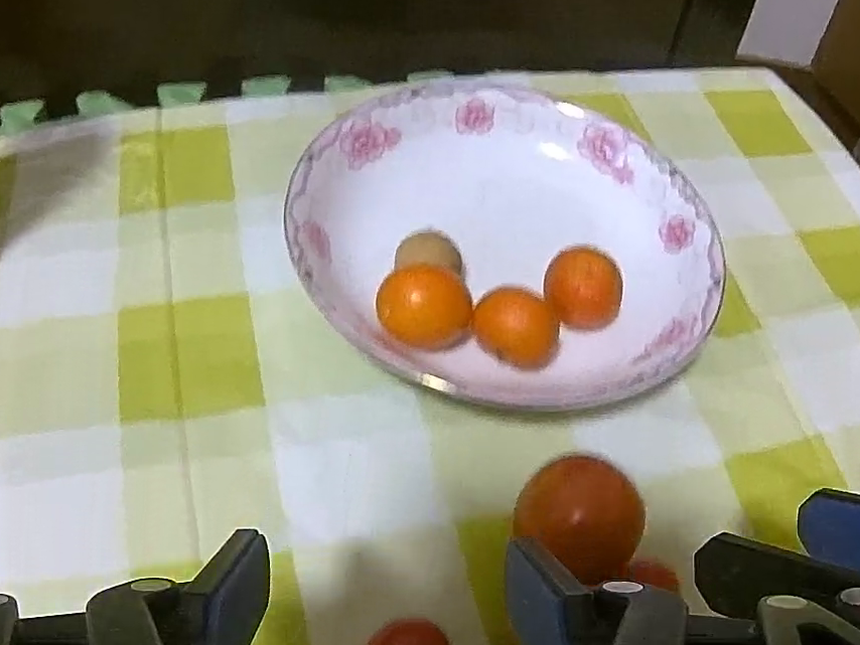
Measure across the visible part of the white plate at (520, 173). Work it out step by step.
Physical span ≈ 18.2 cm
Opposite edges: (292, 176), (715, 317)
Span in the image = sqrt((715 - 292)^2 + (317 - 176)^2) = 446 px
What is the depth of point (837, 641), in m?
0.080
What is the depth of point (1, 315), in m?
0.291
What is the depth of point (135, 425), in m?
0.269
